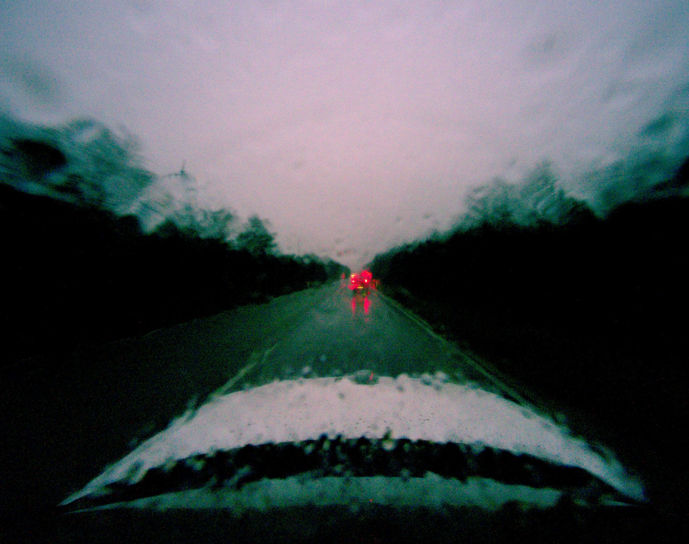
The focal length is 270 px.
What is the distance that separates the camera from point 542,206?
18977 millimetres

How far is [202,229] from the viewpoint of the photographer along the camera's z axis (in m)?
23.8

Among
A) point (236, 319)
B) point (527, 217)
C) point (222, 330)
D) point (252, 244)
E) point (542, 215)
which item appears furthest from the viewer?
point (252, 244)

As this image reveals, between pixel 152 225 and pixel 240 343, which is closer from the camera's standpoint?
pixel 240 343

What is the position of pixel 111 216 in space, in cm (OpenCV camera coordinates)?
(-983, -231, 1179)

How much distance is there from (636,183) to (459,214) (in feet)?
36.5

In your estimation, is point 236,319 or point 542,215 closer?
point 236,319

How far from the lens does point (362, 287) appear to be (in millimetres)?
24029

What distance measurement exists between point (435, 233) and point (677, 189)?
862 inches

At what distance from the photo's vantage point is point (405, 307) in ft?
42.8

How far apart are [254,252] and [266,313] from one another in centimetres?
2240

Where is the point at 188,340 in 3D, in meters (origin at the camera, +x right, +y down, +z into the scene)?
(-3.72, 1.62, 6.61)

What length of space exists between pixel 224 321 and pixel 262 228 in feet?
105

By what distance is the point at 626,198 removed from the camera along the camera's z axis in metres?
8.87

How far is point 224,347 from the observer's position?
6023 mm

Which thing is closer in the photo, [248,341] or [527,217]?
[248,341]

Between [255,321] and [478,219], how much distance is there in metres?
16.7

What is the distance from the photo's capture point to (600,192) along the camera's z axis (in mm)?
10632

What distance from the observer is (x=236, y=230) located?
1063 inches

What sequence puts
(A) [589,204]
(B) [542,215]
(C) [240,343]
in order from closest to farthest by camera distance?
(C) [240,343] < (A) [589,204] < (B) [542,215]

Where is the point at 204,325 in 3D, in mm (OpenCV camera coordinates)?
(-4338, 1660, 8560)

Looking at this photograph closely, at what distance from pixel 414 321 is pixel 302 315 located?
4352 mm

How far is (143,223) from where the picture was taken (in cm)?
1400
